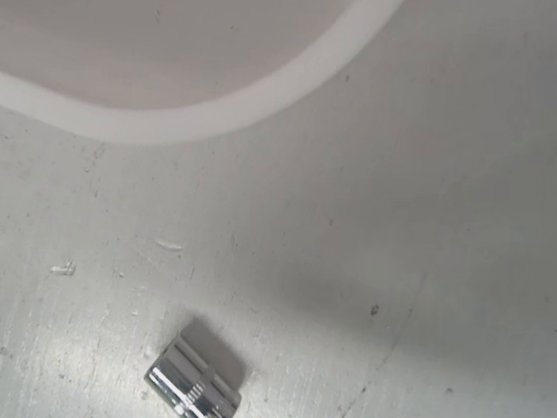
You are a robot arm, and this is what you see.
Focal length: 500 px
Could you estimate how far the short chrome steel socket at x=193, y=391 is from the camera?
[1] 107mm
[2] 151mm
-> [2] 151mm
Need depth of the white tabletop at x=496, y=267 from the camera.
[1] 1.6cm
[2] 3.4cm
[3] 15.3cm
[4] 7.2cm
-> [3] 15.3cm
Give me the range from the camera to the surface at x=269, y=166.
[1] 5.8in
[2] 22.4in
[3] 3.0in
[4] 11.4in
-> [1] 5.8in
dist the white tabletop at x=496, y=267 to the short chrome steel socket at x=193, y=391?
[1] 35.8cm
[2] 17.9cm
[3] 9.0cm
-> [3] 9.0cm
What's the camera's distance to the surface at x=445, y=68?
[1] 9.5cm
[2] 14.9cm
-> [2] 14.9cm
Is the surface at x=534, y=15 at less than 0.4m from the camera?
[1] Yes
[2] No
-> [1] Yes
